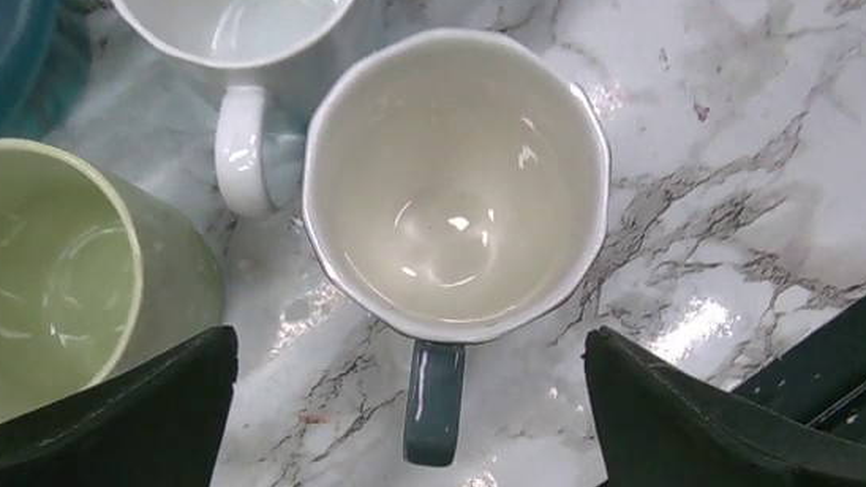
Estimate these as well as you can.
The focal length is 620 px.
With the gripper as reference, the pale green mug sits to the left.
Ignoring sideways offset, the pale green mug is ahead of the fingertips along the gripper's axis by 8.7 cm.
